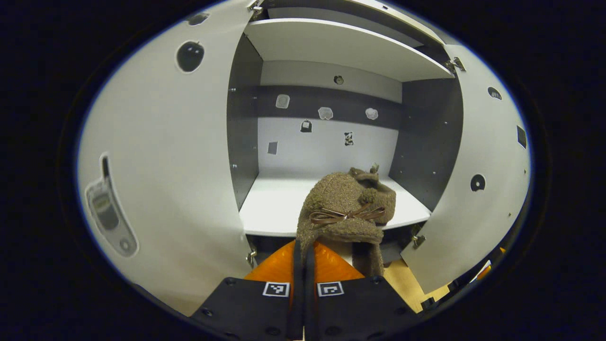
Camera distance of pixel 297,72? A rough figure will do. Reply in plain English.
Pixel 297,72 has a depth from the camera of 38 centimeters.

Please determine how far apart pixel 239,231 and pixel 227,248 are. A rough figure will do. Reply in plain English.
The distance from pixel 239,231 to pixel 227,248 is 6 centimeters.

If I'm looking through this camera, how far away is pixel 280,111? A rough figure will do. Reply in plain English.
Pixel 280,111 appears at a camera distance of 44 centimeters.

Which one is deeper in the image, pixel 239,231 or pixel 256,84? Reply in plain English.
Depth comparison of pixel 256,84 and pixel 239,231: the farther is pixel 256,84.

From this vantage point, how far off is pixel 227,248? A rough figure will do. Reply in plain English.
Pixel 227,248 appears at a camera distance of 18 centimeters.

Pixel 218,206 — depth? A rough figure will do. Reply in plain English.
The range from the camera to pixel 218,206 is 17 centimeters.

